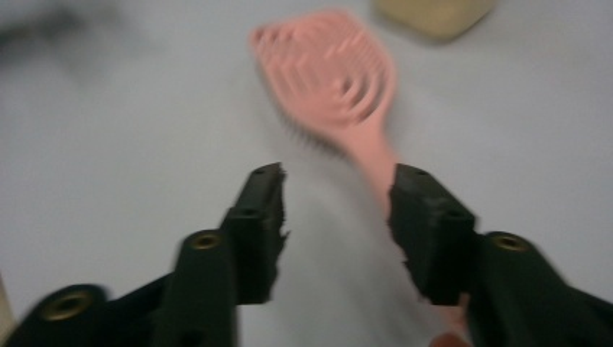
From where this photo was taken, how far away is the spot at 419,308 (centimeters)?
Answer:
About 14.3 cm.
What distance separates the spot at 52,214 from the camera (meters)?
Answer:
About 0.187 m.
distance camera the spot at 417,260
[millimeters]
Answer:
About 80 mm.
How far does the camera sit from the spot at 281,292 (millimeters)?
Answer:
About 152 mm.
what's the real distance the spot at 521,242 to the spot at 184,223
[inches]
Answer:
About 6.3 in.
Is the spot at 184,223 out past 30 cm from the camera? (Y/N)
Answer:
N.
